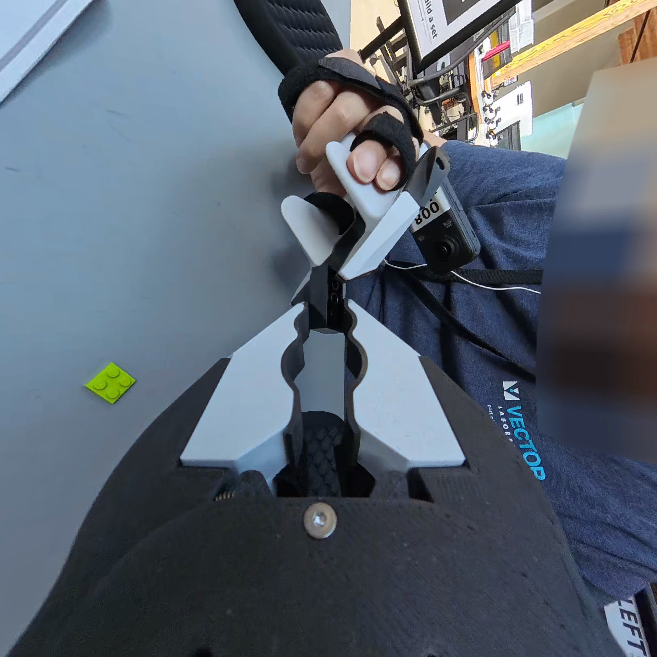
From where the camera stands, is point 138,219 or point 198,417 closer?

point 198,417

Distance from camera: which is greater, point 513,216 or point 627,528?

point 513,216

Measure how far point 23,270 and point 198,417 are from each other.

around 131 mm

Is point 23,270 farther from the camera than point 116,257, or is it the other way around?

point 116,257

How much distance separates the camera from point 119,11?

around 168 mm

I'm wondering how far point 513,216 is from point 627,528.

around 331 mm

